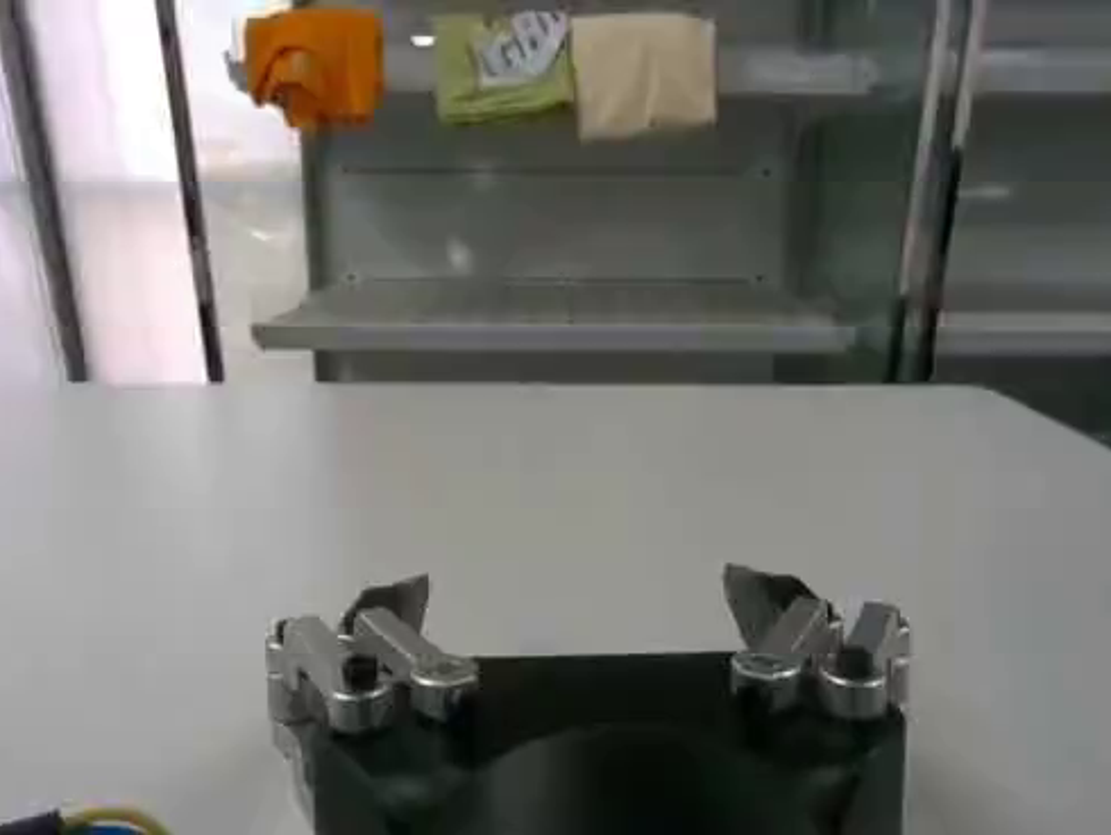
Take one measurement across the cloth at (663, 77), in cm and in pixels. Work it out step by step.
Physical size ≈ 18.8 cm
Endpoints: (577, 77), (715, 77)
Size in the image = 715 - 577 = 138 px
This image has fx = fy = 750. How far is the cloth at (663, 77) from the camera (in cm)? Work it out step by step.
Depth = focal length · physical size / size in the image = 750 · 18.8 / 138 = 102.2 cm
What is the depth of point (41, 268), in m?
1.710
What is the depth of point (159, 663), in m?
0.259
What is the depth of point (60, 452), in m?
0.453
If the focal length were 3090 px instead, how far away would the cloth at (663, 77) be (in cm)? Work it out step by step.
Depth = focal length · physical size / size in the image = 3090 · 18.8 / 138 = 421.0 cm
